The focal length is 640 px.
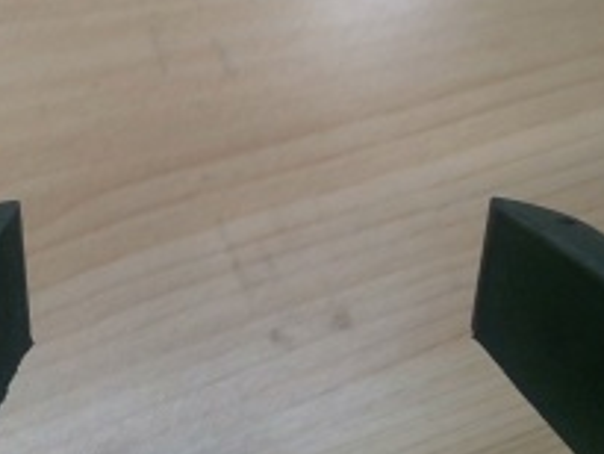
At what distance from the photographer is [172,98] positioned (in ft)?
0.663

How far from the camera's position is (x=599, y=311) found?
0.274 feet

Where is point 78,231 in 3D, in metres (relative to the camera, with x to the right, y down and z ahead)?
(-0.063, 0.001, 0.173)

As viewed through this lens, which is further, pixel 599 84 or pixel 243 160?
pixel 599 84

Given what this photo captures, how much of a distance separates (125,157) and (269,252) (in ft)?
0.174

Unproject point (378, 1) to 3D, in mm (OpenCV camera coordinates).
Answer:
(27, -83, 240)

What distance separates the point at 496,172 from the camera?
0.675 ft

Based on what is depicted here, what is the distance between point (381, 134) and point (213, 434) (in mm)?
106

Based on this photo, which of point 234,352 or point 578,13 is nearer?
point 234,352

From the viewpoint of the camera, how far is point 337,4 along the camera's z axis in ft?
0.774

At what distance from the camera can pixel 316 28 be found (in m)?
0.228

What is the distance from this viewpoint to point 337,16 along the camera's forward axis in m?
0.233

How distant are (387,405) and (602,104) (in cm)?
13.0

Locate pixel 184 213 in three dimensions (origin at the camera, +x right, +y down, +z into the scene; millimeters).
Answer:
(-34, -4, 181)

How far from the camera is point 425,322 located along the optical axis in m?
0.176

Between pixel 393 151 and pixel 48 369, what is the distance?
0.392 feet

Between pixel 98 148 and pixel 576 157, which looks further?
pixel 576 157

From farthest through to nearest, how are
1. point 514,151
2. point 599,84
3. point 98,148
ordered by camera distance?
point 599,84
point 514,151
point 98,148

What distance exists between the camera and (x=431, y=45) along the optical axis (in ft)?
0.757

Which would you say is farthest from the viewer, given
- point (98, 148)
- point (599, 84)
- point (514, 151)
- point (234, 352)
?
point (599, 84)

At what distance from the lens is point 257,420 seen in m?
0.156

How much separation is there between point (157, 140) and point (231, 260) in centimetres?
4.7

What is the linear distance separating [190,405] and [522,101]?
0.146 metres
